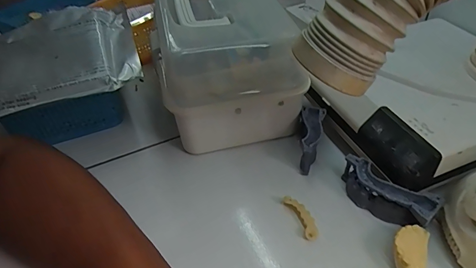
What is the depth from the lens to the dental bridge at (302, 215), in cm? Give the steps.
Edge pixels: (287, 195), (314, 239)
Actual span across the view ~ 4.9 cm
Apparent span = sqrt((314 - 287)**2 + (239 - 195)**2) = 52 px
Focal length ~ 350 px
Distance from the camera = focal length * actual span / apparent span = 350 * 4.9 / 52 = 33.0 cm
